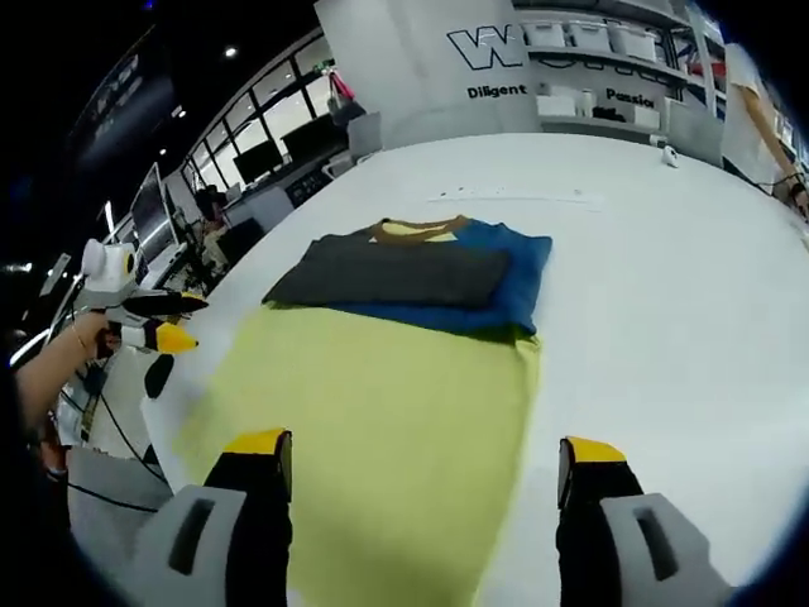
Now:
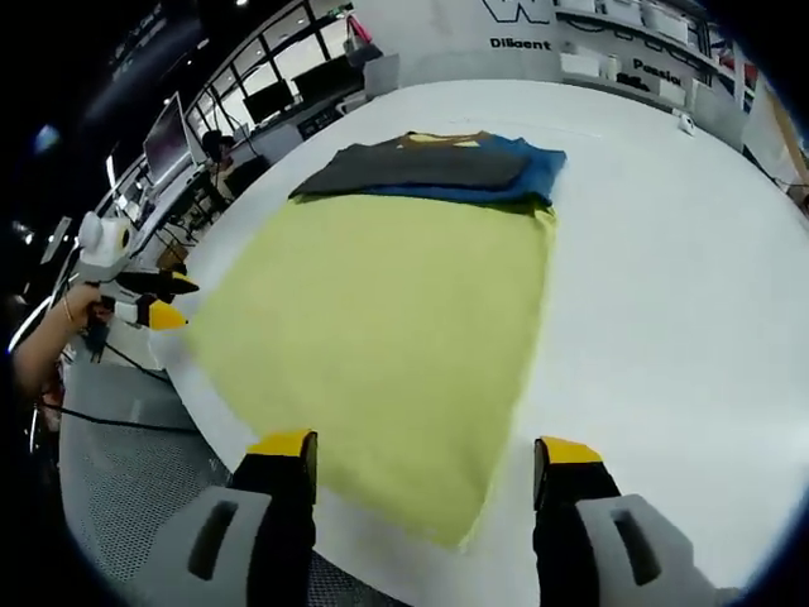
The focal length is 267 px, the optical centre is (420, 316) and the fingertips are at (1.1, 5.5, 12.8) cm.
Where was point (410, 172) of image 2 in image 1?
[380, 285]
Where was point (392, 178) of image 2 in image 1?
[361, 293]
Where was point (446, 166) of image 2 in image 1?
[420, 275]
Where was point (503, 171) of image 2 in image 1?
[482, 280]
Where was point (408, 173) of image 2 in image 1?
[379, 286]
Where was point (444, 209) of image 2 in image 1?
[417, 335]
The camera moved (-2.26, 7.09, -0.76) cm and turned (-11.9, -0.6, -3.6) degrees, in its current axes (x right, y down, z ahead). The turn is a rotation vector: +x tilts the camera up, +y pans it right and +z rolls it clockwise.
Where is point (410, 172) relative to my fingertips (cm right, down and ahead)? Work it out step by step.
In image 1: (380, 285)
Lens distortion: too large to triangulate
Depth ≈ 27.5 cm
Right of the camera ≈ -1.2 cm
Down from the camera ≈ -16.6 cm
Offset = (right, down, depth) − fingertips = (-1.2, -16.6, 27.5) − (1.1, 5.5, 12.8) = (-2.3, -22.1, 14.7) cm
Would the fingertips close on that exact spot? no
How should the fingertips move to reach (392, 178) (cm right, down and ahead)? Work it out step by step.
In image 1: (361, 293)
Lens distortion: too large to triangulate
Depth ≈ 27.6 cm
Right of the camera ≈ -3.3 cm
Down from the camera ≈ -15.9 cm
Offset = (right, down, depth) − fingertips = (-3.3, -15.9, 27.6) − (1.1, 5.5, 12.8) = (-4.4, -21.4, 14.8) cm
Would the fingertips close on that exact spot? no
